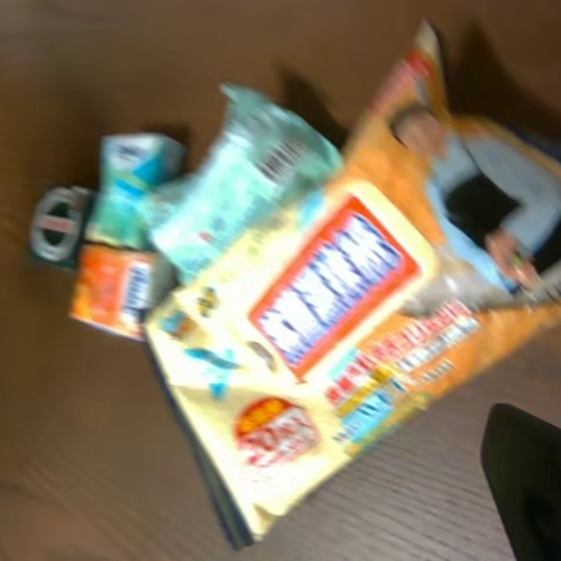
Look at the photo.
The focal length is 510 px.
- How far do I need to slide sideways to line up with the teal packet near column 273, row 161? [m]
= right by 0.030
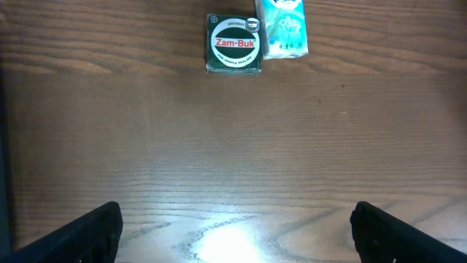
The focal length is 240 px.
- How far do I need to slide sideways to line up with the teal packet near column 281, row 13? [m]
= right by 0.052
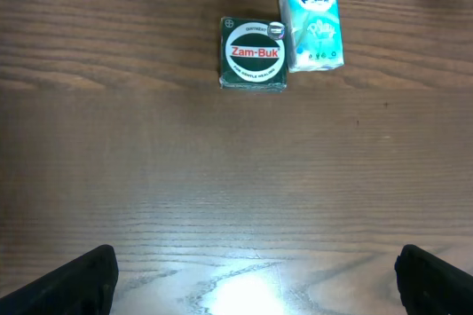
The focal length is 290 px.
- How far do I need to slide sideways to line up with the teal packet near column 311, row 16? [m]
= right by 0.052
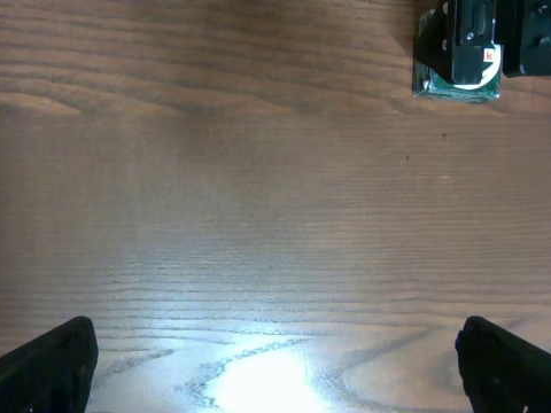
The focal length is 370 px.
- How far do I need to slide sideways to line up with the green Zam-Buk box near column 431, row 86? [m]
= right by 0.122
